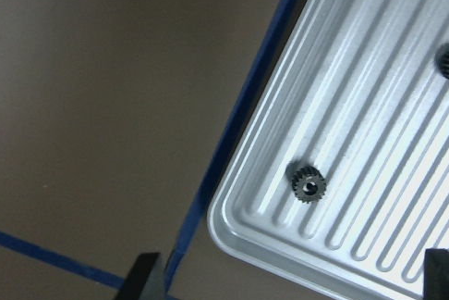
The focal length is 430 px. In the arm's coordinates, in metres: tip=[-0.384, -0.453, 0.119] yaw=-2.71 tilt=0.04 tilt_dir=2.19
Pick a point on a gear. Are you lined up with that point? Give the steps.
Gear: pixel (309, 184)
Where the gripper would land: (275, 165)
Gap right in the picture ≈ 0.022 m
Gap up in the picture ≈ -0.012 m
Picture right, in the arm's axes = (cos(yaw), sin(yaw)) = (cos(-2.71), sin(-2.71)) = (-0.908, -0.418)
Picture up, in the arm's axes = (-sin(yaw), cos(yaw)) = (0.418, -0.908)
Move = gap right * picture right + gap up * picture up = 0.022 * (-0.908, -0.418) + (-0.012) * (0.418, -0.908) = (-0.025, 0.002) m
Target = tip + move = (-0.384, -0.453) + (-0.025, 0.002) = (-0.409, -0.451) m
Distance to move = sqrt((-0.025)^2 + 0.002^2) = 0.025 m
Lined up (within 0.02 m)? 0.025 >= 0.02, so no
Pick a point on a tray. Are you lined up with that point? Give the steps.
Tray: pixel (432, 161)
Where the gripper would land: (275, 165)
Gap right in the picture ≈ 0.104 m
Gap up in the picture ≈ -0.001 m
Picture right, in the arm's axes = (cos(yaw), sin(yaw)) = (cos(-2.71), sin(-2.71)) = (-0.908, -0.418)
Picture up, in the arm's axes = (-sin(yaw), cos(yaw)) = (0.418, -0.908)
Move = gap right * picture right + gap up * picture up = 0.104 * (-0.908, -0.418) + (-0.001) * (0.418, -0.908) = (-0.095, -0.043) m
Target = tip + move = (-0.384, -0.453) + (-0.095, -0.043) = (-0.479, -0.496) m
Distance to move = sqrt((-0.095)^2 + (-0.043)^2) = 0.104 m
Lined up (within 0.02 m)? 0.104 >= 0.02, so no
